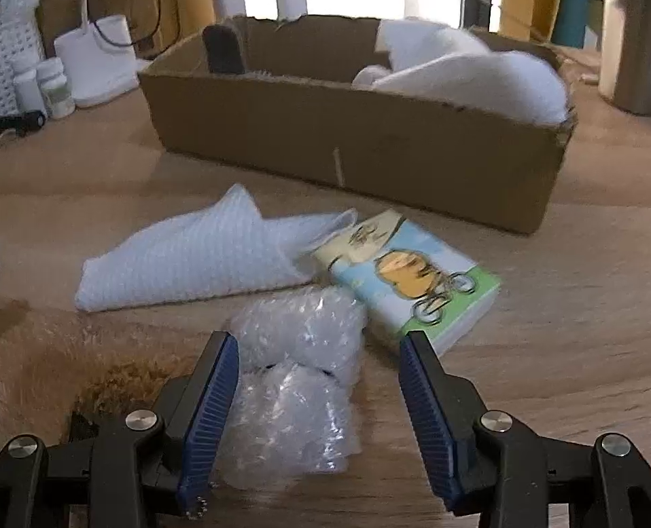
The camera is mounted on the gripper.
Query: I want to know how far the spot at (11,7) is from the spot at (577,330).
A) 331 millimeters
B) 560 millimeters
Result: B
Query: I want to know how far the spot at (75,201) is from the spot at (353,227).
A) 116 millimeters
B) 199 millimeters
Result: B
Query: I want to know how far the spot at (592,348) is from the spot at (398,441).
A) 93 millimeters
B) 203 millimeters
Result: A
Query: whats closer to the camera the spot at (75,201) or the spot at (11,7)
A) the spot at (75,201)
B) the spot at (11,7)
Result: A
